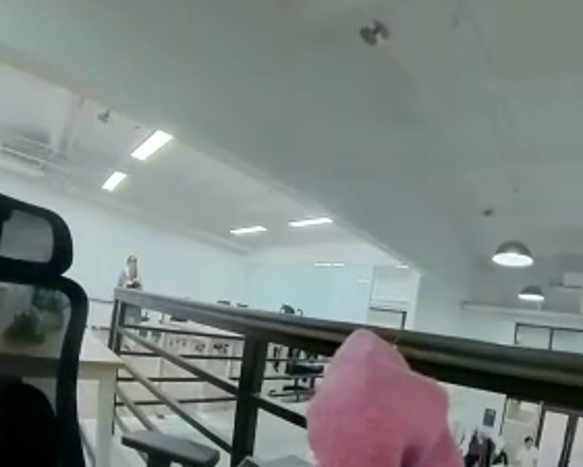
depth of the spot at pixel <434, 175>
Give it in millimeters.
The depth is 4386 millimeters.

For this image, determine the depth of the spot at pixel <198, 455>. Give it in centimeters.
57.5 centimeters.

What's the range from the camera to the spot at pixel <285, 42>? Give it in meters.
It's roughly 2.730 meters from the lens.

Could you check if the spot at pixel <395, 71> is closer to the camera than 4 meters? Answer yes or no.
Yes.

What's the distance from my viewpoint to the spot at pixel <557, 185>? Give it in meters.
Roughly 3.445 meters.

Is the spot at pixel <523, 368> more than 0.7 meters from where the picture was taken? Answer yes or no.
No.

